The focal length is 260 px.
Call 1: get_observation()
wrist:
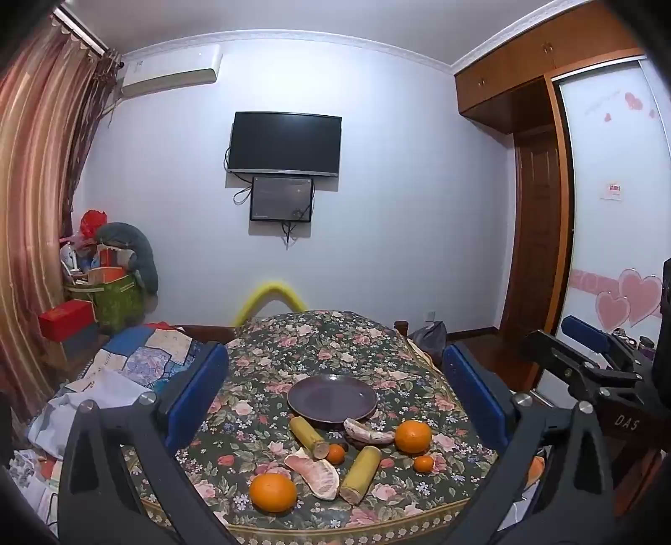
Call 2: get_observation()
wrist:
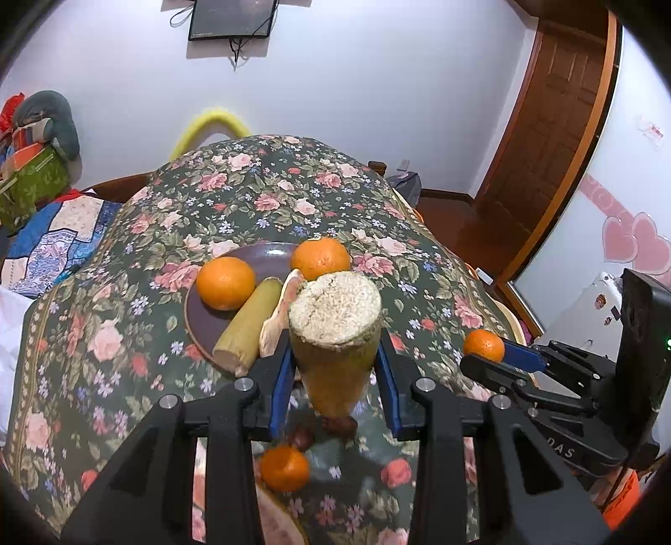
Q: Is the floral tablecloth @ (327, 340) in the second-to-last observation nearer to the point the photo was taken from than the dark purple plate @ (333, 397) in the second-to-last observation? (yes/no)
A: No.
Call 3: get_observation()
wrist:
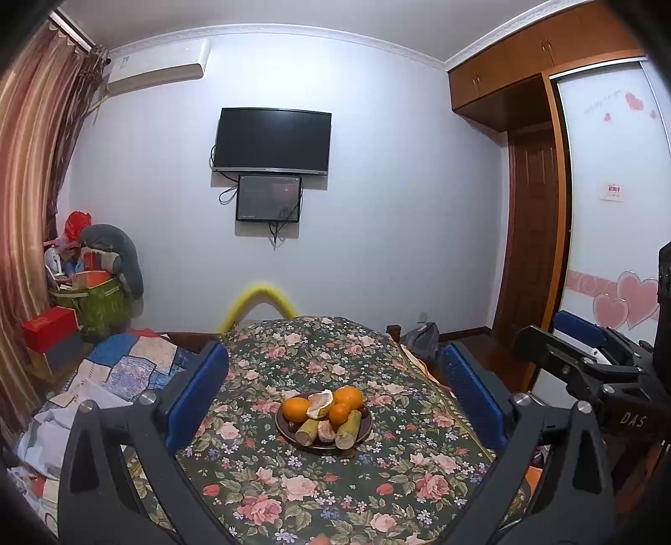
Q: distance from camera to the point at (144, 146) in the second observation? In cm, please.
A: 99.2 cm.
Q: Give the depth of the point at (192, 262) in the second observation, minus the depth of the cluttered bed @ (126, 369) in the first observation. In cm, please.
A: -36.0 cm.
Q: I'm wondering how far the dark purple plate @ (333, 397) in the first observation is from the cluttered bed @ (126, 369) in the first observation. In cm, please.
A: 78.3 cm.
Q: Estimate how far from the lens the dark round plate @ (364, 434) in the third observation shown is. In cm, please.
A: 41.4 cm.
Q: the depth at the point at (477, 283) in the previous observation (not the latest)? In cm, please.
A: 40.3 cm.
